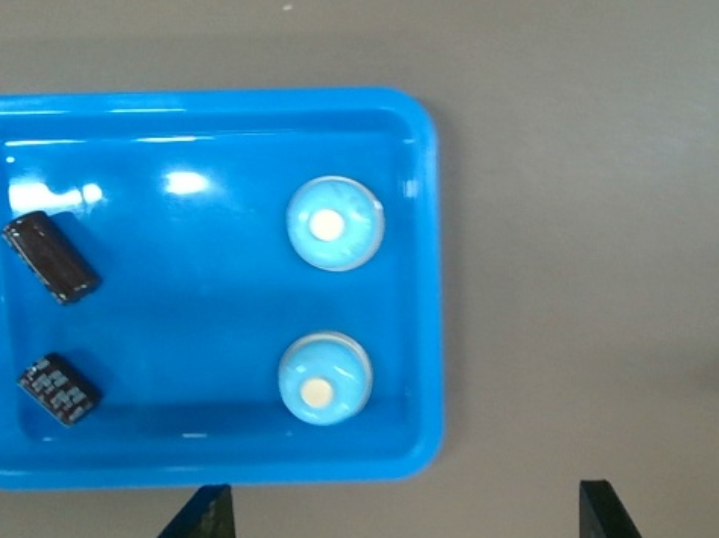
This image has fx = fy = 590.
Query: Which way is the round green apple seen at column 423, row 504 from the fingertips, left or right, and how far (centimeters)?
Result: can't see any round green apple
